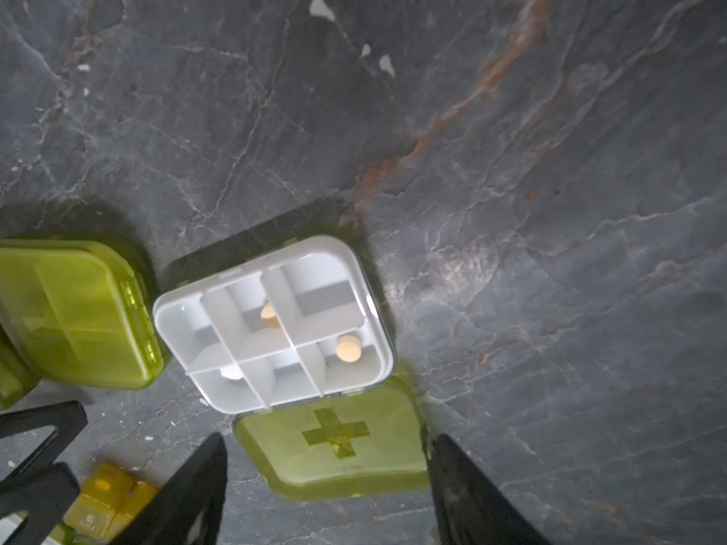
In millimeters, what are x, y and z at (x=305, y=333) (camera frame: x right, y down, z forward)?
(-25, 24, 126)

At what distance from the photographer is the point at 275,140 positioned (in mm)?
112

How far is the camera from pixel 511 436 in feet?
0.55

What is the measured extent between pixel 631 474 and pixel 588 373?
71 mm

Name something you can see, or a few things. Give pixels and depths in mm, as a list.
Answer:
- white six-cell tray [272,321]: 132 mm

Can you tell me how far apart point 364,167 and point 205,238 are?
0.07m

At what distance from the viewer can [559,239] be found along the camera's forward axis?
0.12 metres

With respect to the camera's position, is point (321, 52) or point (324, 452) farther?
point (324, 452)

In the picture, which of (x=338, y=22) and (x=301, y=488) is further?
(x=301, y=488)

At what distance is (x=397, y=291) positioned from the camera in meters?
0.14

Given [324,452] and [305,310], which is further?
[324,452]

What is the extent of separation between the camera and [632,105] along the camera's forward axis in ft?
0.34

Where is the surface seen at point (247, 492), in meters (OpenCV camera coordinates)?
(-0.081, 0.143, 0.205)

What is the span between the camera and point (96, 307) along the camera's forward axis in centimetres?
12.1

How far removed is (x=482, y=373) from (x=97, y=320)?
17.8 cm

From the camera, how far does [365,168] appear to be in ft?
0.38

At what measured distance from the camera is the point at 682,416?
0.15 m
